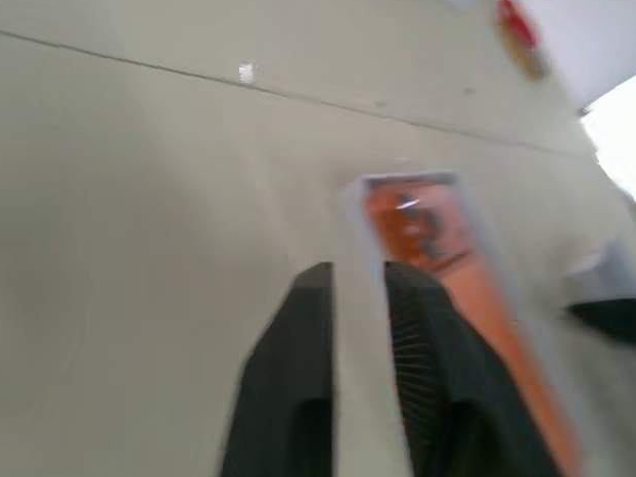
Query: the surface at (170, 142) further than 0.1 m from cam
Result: Yes
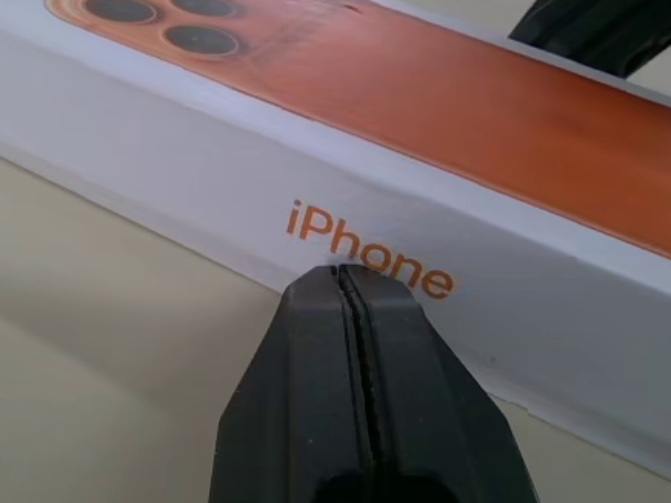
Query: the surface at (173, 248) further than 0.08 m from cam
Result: Yes
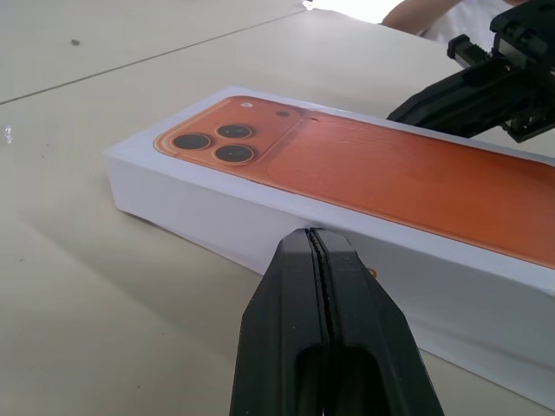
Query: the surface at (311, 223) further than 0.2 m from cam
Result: No
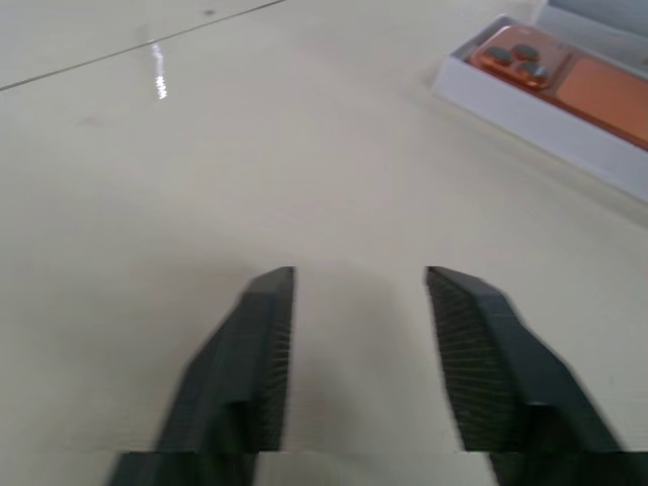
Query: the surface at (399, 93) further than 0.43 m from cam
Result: No
